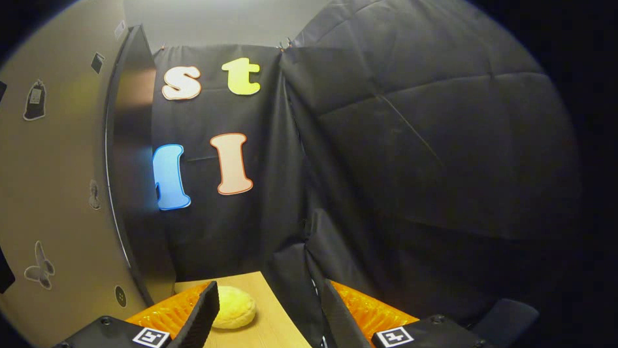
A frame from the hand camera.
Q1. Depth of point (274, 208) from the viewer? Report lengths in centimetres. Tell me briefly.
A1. The depth is 93.5 cm.

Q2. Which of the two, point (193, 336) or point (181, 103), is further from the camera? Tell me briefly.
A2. I think point (181, 103).

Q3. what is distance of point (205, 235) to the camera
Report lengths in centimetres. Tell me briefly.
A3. 76.5 cm from the camera.

